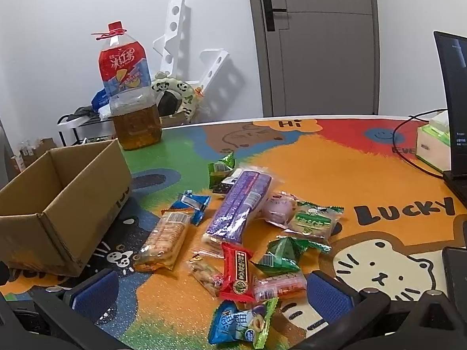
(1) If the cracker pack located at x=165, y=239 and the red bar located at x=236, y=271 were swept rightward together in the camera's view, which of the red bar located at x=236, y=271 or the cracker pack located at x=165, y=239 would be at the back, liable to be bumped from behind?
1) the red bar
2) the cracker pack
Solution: 2
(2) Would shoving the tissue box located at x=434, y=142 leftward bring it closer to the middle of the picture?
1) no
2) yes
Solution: 2
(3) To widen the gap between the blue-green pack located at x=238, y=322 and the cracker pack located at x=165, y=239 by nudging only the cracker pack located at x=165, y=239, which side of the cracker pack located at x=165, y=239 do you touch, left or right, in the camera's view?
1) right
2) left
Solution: 1
